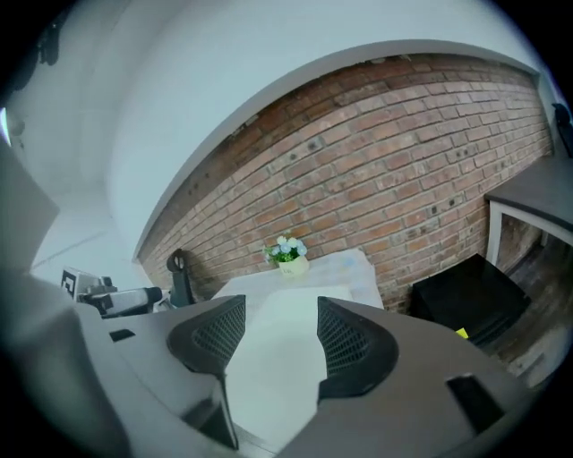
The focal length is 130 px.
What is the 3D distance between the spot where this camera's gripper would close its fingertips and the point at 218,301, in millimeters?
46

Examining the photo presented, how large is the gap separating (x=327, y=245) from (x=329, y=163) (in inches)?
13.28

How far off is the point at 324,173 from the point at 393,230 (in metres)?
0.360

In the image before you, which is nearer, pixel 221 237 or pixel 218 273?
pixel 221 237

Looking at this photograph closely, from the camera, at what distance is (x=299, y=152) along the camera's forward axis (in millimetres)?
487

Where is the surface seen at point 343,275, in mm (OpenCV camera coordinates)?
(195, 154, 423)

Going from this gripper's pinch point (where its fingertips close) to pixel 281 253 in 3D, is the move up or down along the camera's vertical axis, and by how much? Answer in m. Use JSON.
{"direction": "down", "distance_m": 0.038}

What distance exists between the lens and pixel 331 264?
512 mm

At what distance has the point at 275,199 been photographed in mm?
579

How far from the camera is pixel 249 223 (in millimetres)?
660

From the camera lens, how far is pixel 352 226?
51.6 centimetres

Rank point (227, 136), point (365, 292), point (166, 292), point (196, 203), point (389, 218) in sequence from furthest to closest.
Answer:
1. point (166, 292)
2. point (196, 203)
3. point (227, 136)
4. point (389, 218)
5. point (365, 292)

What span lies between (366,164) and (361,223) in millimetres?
228

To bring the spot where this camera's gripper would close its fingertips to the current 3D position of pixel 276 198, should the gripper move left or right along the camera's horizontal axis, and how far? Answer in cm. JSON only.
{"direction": "left", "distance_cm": 3.2}

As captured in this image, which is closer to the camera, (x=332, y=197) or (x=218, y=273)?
(x=332, y=197)

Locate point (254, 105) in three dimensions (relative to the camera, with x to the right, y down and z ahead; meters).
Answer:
(-0.110, -0.453, 0.382)

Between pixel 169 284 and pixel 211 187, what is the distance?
1521 millimetres

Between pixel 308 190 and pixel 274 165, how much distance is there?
7.06 inches

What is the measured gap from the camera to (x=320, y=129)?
43.4 centimetres

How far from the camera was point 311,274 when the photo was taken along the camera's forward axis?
520 mm

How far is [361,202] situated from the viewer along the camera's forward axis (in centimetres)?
47.7

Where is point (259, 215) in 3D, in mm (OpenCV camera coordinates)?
(-122, -71, 628)

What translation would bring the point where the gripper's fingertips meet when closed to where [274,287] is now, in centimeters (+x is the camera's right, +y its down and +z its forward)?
(-3.9, 19.2, 44.4)

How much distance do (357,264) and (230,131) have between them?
72.5 centimetres

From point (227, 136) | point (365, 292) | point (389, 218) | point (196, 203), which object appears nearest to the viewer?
point (365, 292)

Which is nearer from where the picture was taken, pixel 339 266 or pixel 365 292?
pixel 365 292

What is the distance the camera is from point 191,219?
2.614 ft
